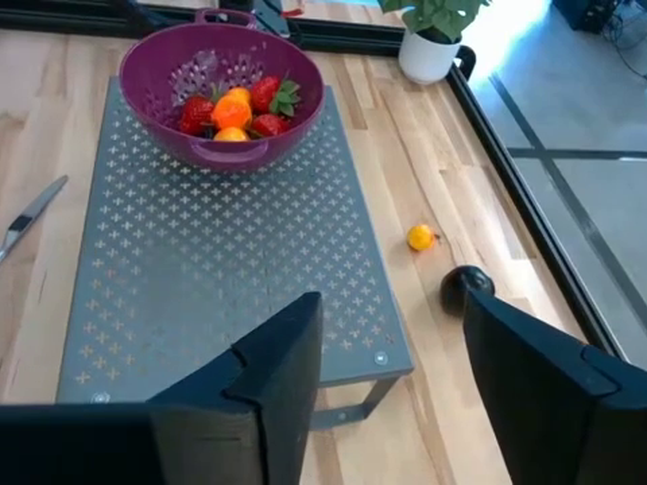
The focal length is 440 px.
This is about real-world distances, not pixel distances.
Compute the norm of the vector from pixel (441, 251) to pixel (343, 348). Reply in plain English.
Best guess: 0.281 m.
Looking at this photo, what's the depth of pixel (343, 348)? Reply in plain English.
The depth is 0.303 m.
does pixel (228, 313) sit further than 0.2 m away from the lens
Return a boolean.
True
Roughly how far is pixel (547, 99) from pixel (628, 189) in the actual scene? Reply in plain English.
0.707 m
